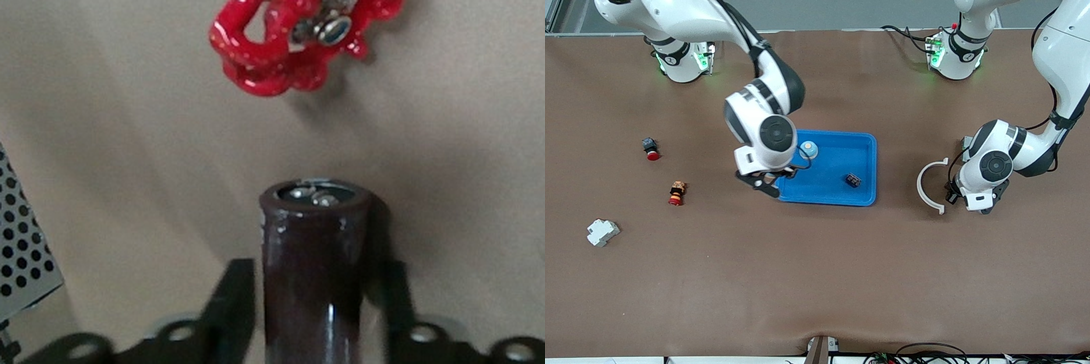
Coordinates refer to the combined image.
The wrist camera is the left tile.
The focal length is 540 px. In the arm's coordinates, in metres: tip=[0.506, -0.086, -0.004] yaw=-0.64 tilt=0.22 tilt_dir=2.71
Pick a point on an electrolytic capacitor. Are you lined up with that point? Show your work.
Electrolytic capacitor: pixel (315, 308)
Where the gripper would land: (314, 309)
Error right in the picture ≈ 0.009 m
Error up in the picture ≈ 0.015 m
Picture right, in the arm's axes = (cos(yaw), sin(yaw)) = (cos(-0.64), sin(-0.64)) = (0.802, -0.597)
Picture up, in the arm's axes = (-sin(yaw), cos(yaw)) = (0.597, 0.802)
Move = error right × picture right + error up × picture up = 0.009 × (0.802, -0.597) + 0.015 × (0.597, 0.802) = (0.016, 0.007) m
Target = tip + move = (0.506, -0.086) + (0.016, 0.007) = (0.522, -0.079) m
Distance to move = √(0.016² + 0.007²) = 0.017 m
Lined up (within 0.02 m)? 0.017 < 0.02, so yes
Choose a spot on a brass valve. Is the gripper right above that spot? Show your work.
Brass valve: pixel (303, 15)
Where the gripper would land: (314, 309)
Error right in the picture ≈ 0.013 m (measured in the arm's xy plane; from this camera angle, the point appears left of the landing spot)
Error up in the picture ≈ 0.087 m
Picture right, in the arm's axes = (cos(yaw), sin(yaw)) = (cos(-0.64), sin(-0.64)) = (0.802, -0.597)
Picture up, in the arm's axes = (-sin(yaw), cos(yaw)) = (0.597, 0.802)
Move = error right × picture right + error up × picture up = 0.013 × (0.802, -0.597) + 0.087 × (0.597, 0.802) = (0.062, 0.062) m
Target = tip + move = (0.506, -0.086) + (0.062, 0.062) = (0.568, -0.024) m
Distance to move = √(0.062² + 0.062²) = 0.088 m
Lined up (within 0.02 m)? 0.088 ≥ 0.02, so no
